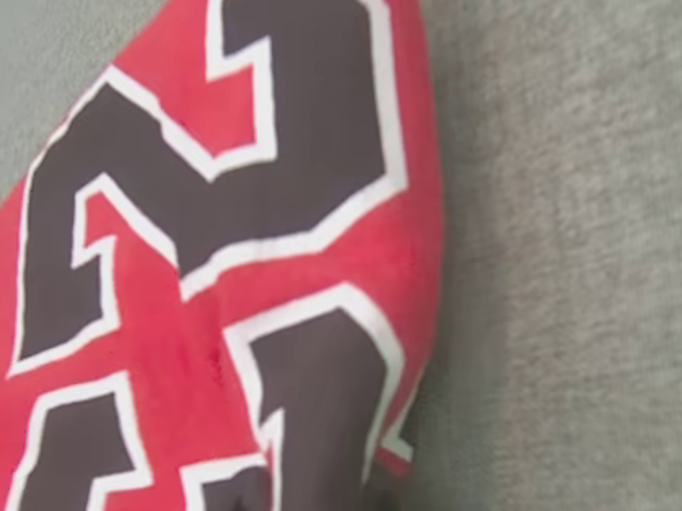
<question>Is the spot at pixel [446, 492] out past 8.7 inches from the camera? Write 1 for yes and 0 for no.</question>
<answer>0</answer>
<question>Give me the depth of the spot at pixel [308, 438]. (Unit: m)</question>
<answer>0.084 metres</answer>
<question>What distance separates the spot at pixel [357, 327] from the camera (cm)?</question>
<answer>8.8 centimetres</answer>
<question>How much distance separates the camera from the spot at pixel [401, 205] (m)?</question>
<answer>0.093 metres</answer>
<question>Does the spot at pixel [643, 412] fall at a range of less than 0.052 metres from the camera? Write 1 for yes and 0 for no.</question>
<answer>0</answer>
